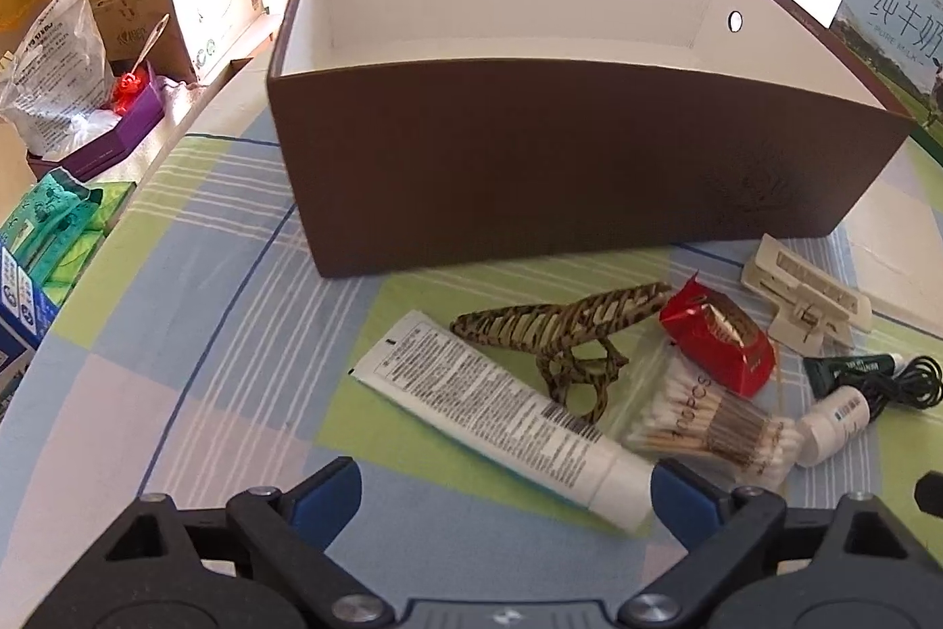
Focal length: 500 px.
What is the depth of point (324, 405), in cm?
20.5
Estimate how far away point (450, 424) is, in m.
0.196
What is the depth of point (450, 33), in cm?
36.1
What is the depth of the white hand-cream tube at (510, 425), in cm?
20.4
